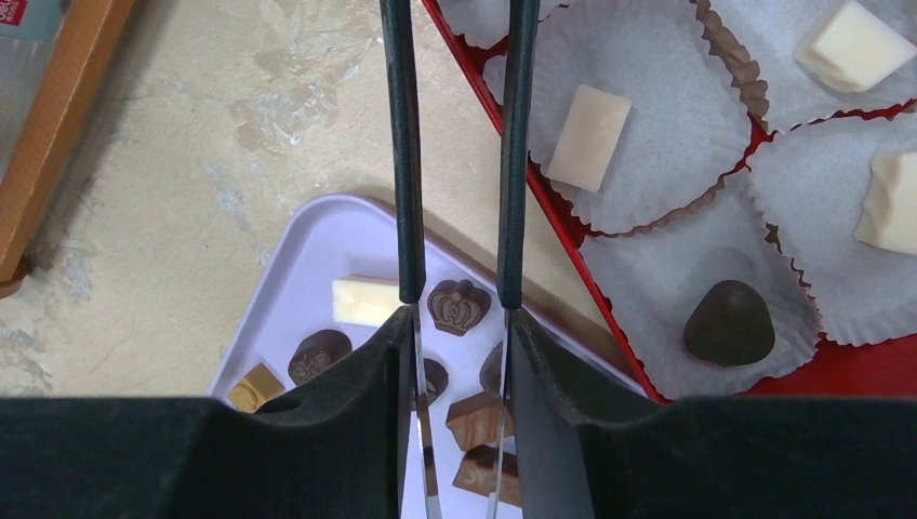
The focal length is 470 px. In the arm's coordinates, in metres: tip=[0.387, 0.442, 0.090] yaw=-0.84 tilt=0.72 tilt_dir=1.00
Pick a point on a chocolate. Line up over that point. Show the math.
Chocolate: at (727, 327)
Where the gripper would land: (497, 272)
Offset right in the image ≈ 0.091 m
Offset up in the image ≈ -0.013 m
Image right, in the arm's axes = (cos(yaw), sin(yaw)) = (cos(-0.84), sin(-0.84)) = (0.667, -0.745)
Image up, in the arm's axes = (-sin(yaw), cos(yaw)) = (0.745, 0.667)
Move = offset right * image right + offset up * image up = 0.091 * (0.667, -0.745) + (-0.013) * (0.745, 0.667) = (0.051, -0.076) m
Goal = tip + move = (0.387, 0.442) + (0.051, -0.076) = (0.438, 0.366) m
Length of the move = sqrt(0.051^2 + (-0.076)^2) = 0.092 m
Lined up to begin with (within 0.02 m)? 0.092 >= 0.02, so no
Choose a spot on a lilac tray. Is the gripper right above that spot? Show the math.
Lilac tray: at (339, 238)
Where the gripper would land: (497, 272)
Offset right in the image ≈ -0.079 m
Offset up in the image ≈ 0.013 m
Image right, in the arm's axes = (cos(yaw), sin(yaw)) = (cos(-0.84), sin(-0.84)) = (0.667, -0.745)
Image up, in the arm's axes = (-sin(yaw), cos(yaw)) = (0.745, 0.667)
Move = offset right * image right + offset up * image up = -0.079 * (0.667, -0.745) + 0.013 * (0.745, 0.667) = (-0.043, 0.068) m
Goal = tip + move = (0.387, 0.442) + (-0.043, 0.068) = (0.344, 0.510) m
Length of the move = sqrt((-0.043)^2 + 0.068^2) = 0.080 m
Lined up (within 0.02 m)? 0.080 >= 0.02, so no
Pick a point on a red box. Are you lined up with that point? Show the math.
Red box: at (867, 370)
Where the gripper would land: (497, 272)
Offset right in the image ≈ 0.136 m
Offset up in the image ≈ -0.024 m
Image right, in the arm's axes = (cos(yaw), sin(yaw)) = (cos(-0.84), sin(-0.84)) = (0.667, -0.745)
Image up, in the arm's axes = (-sin(yaw), cos(yaw)) = (0.745, 0.667)
Move = offset right * image right + offset up * image up = 0.136 * (0.667, -0.745) + (-0.024) * (0.745, 0.667) = (0.073, -0.117) m
Goal = tip + move = (0.387, 0.442) + (0.073, -0.117) = (0.460, 0.325) m
Length of the move = sqrt(0.073^2 + (-0.117)^2) = 0.138 m
Lined up (within 0.02 m)? 0.138 >= 0.02, so no
